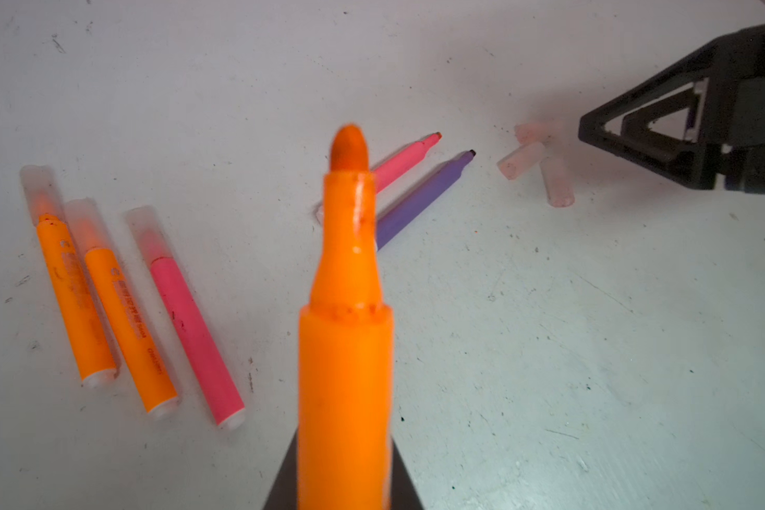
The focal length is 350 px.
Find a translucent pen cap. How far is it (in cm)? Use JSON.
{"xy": [143, 222], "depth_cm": 22.3}
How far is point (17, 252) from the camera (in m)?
0.208
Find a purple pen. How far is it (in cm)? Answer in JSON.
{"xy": [393, 220], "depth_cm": 23.7}
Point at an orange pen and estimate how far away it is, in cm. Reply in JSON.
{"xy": [90, 350], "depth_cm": 18.0}
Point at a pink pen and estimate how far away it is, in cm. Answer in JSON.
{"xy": [216, 383], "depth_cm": 18.3}
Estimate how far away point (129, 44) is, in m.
0.285
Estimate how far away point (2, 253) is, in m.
0.207
